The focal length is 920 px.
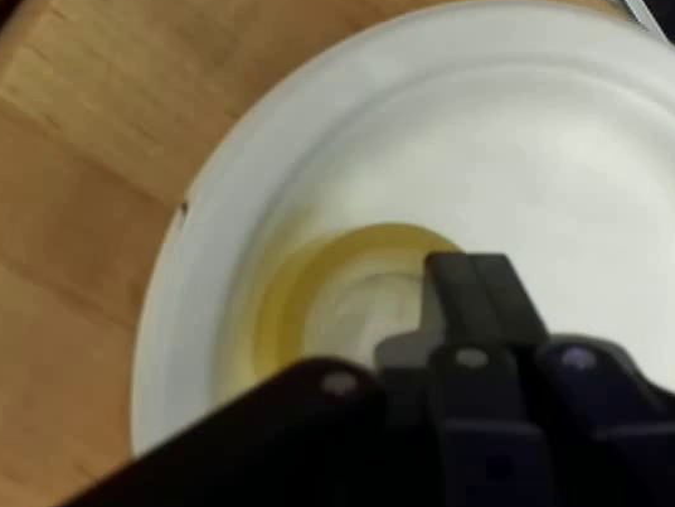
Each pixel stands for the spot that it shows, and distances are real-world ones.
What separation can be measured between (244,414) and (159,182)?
0.08 metres

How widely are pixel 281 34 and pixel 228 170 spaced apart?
0.123 feet

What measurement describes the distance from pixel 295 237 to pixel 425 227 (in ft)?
0.09

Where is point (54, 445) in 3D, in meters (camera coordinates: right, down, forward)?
(-0.052, 0.035, 0.170)

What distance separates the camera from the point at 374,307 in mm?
182

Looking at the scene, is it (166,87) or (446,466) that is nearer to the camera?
(446,466)

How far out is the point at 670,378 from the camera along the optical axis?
200 millimetres

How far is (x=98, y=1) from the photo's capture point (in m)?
0.17

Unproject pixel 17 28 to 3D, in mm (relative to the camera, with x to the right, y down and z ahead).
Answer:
(-60, -42, 170)

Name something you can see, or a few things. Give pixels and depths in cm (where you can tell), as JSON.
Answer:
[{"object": "round white plate", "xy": [635, 194], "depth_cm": 19.4}, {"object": "translucent yellow ring", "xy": [282, 315]}]

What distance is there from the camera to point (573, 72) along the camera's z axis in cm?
18.4

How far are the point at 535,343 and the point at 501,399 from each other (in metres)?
0.02

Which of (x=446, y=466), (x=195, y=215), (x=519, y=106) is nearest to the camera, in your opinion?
(x=446, y=466)

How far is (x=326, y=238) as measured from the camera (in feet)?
0.59

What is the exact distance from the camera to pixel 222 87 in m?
0.18

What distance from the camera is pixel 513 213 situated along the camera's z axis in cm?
19.1

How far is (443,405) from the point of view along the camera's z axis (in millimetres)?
114

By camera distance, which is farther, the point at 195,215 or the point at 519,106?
the point at 519,106
